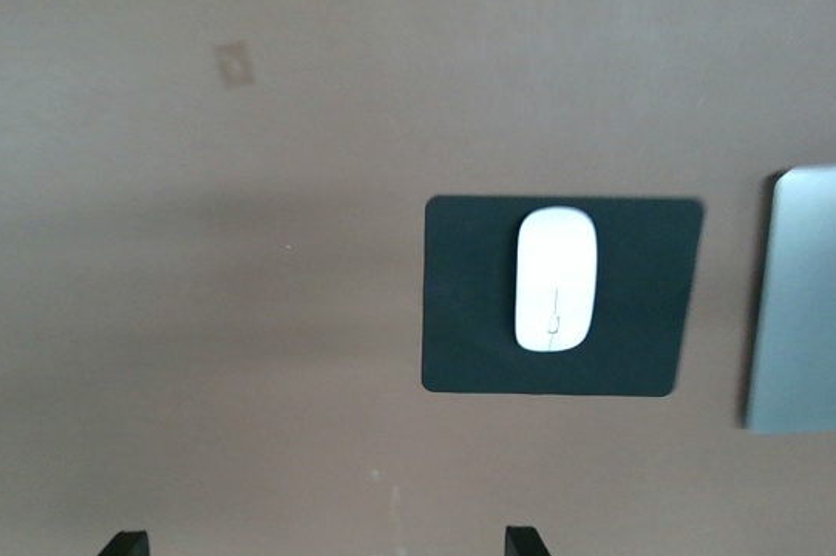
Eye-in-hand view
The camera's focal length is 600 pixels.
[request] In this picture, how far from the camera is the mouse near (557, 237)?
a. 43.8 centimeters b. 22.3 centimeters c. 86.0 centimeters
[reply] a. 43.8 centimeters
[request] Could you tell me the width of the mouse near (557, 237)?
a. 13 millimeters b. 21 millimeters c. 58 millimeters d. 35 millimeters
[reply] c. 58 millimeters
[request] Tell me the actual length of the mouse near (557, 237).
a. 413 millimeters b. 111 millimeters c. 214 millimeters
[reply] b. 111 millimeters
